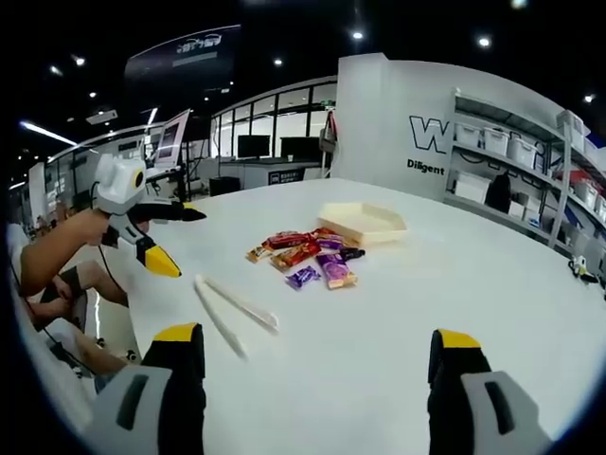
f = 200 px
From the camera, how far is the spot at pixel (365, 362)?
approximately 0.154 metres

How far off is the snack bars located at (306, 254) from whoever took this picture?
approximately 0.311 metres

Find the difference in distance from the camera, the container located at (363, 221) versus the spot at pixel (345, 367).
approximately 0.331 metres

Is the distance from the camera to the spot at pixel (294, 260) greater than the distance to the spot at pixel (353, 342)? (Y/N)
Y

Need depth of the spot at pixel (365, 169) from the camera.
approximately 2.513 metres

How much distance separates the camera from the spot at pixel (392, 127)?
approximately 2.170 metres

